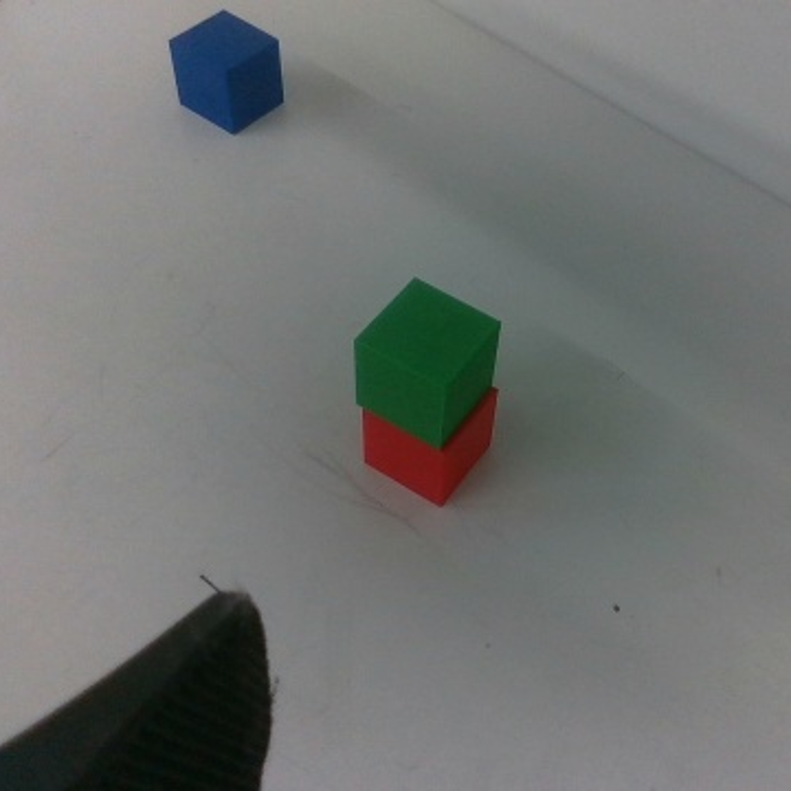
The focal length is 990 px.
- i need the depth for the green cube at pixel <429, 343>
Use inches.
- approximately 17.8 in
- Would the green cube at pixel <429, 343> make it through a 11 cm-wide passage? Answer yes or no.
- yes
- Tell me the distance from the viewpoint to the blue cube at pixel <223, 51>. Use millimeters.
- approximately 642 mm
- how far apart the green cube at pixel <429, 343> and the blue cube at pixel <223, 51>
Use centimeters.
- approximately 31.1 cm
